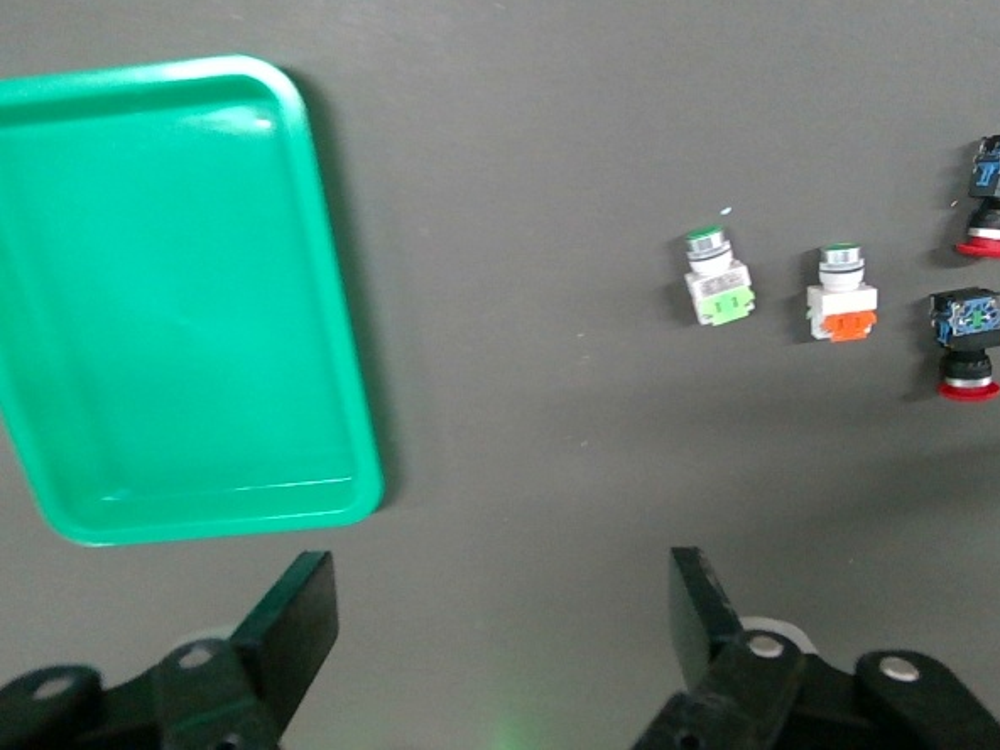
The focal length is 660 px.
[INFO] left or right the green tray at x=169, y=296: Left.
[INFO] jaw tip to the green-capped white button at x=717, y=277 distance: 0.317 metres.
